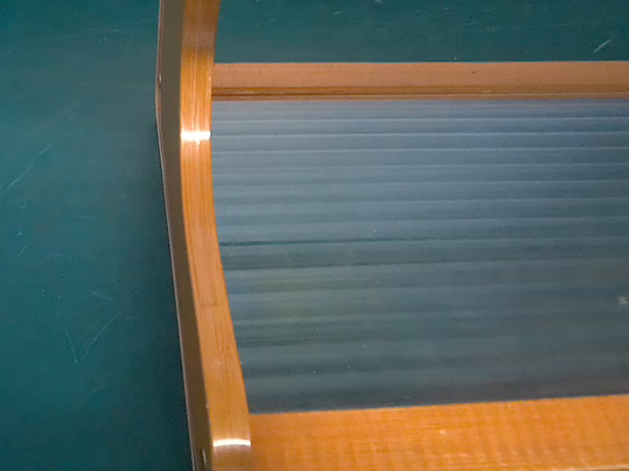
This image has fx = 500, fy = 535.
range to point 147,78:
9.9 in.
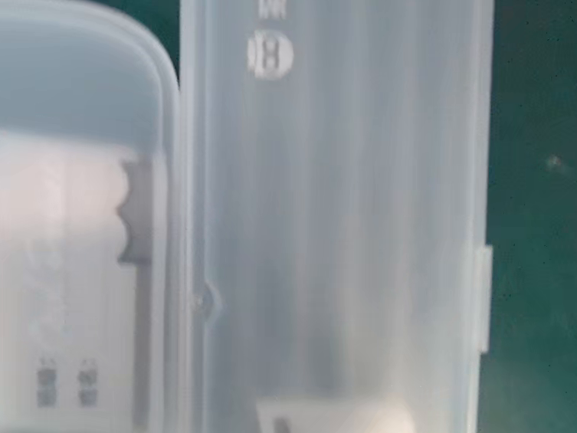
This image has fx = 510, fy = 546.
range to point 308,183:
5.2 in.
